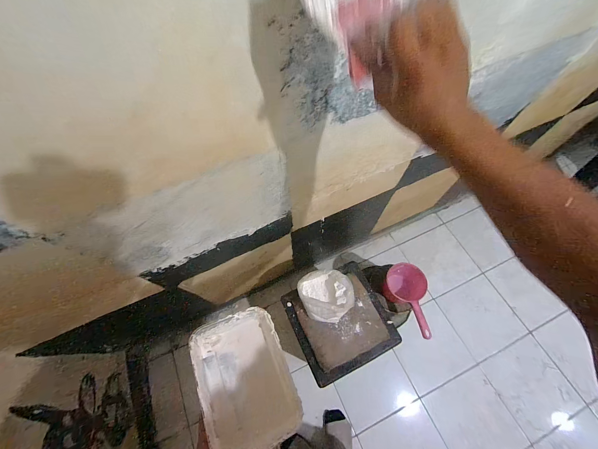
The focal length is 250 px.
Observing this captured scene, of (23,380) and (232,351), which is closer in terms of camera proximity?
(232,351)

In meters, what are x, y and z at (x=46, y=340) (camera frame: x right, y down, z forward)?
(-0.576, 0.264, 0.572)

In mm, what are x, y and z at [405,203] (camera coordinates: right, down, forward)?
(566, -112, 1337)

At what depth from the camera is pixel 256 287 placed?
111.6cm

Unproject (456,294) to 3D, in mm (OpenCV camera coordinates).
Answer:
(756, 334, 1205)

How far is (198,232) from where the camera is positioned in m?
0.559

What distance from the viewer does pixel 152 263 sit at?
0.568 metres

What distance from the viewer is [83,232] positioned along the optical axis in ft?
1.307

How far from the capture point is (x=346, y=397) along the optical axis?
3.347 feet

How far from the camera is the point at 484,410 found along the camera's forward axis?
1062mm

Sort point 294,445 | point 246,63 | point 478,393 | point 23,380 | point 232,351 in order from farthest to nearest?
point 478,393 → point 294,445 → point 23,380 → point 232,351 → point 246,63

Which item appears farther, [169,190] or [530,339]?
[530,339]

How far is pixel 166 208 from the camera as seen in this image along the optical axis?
0.444 meters

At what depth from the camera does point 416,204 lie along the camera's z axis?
1.318m

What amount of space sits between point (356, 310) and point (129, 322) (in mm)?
646

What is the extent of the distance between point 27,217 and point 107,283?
0.814ft

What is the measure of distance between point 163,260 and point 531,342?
4.473 feet

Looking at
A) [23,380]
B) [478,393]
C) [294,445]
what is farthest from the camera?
[478,393]

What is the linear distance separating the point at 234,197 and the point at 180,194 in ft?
0.351

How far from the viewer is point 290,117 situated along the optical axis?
15.50 inches

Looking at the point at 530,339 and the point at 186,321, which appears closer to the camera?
the point at 186,321

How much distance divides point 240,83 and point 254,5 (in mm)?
80

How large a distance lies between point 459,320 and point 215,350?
119.9 cm
